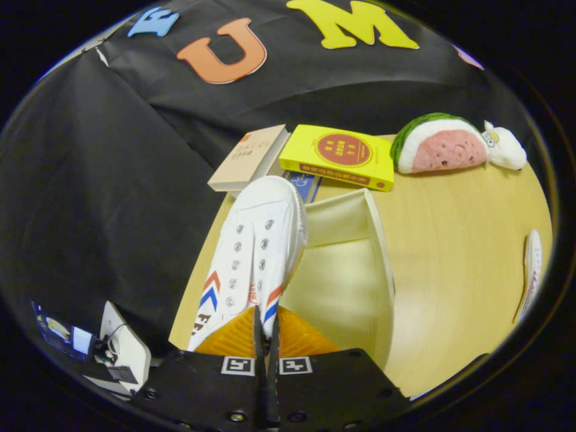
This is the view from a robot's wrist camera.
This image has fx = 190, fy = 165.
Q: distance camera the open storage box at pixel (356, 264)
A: Around 32.1 centimeters.
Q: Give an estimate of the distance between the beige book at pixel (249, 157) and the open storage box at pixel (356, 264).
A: It comes to 40.6 centimeters.
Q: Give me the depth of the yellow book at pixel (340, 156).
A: Depth: 42.1 centimeters.
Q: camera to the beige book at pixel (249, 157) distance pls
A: Looks like 50.4 centimeters.
